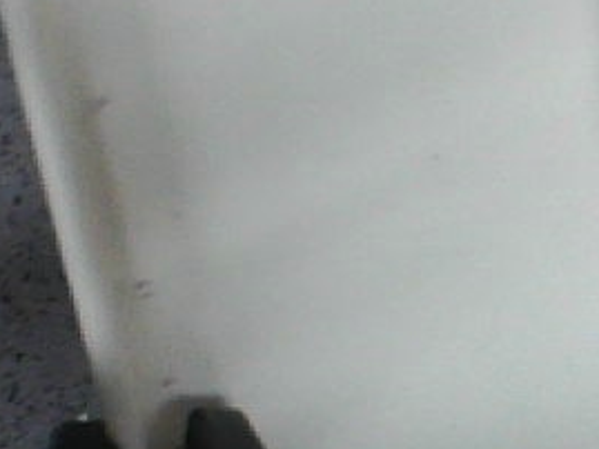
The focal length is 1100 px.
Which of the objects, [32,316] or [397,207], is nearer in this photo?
[397,207]

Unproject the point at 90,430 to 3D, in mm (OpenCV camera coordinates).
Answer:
(-21, 21, 108)

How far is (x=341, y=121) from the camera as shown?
140 mm

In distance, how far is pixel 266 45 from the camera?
0.449 ft

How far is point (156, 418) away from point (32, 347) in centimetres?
14.5

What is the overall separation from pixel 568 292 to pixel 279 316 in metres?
0.037

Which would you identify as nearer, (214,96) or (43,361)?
(214,96)

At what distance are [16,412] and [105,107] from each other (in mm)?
156

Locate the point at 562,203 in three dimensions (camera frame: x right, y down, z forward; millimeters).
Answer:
(33, -3, 147)

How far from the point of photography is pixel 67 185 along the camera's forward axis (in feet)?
0.451

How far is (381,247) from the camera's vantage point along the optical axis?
0.468ft

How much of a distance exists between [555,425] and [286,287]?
0.040 m

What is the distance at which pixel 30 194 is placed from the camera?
27.5 cm

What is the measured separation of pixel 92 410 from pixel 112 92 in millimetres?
157

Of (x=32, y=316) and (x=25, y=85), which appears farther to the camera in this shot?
(x=32, y=316)

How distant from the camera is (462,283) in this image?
0.145 m

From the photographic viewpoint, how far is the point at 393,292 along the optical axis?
0.143 meters

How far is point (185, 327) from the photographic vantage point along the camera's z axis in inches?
5.39

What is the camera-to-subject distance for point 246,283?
0.139 m

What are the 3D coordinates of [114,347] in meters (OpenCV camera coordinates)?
(-0.023, 0.016, 0.137)

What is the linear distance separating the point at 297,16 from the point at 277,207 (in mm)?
24
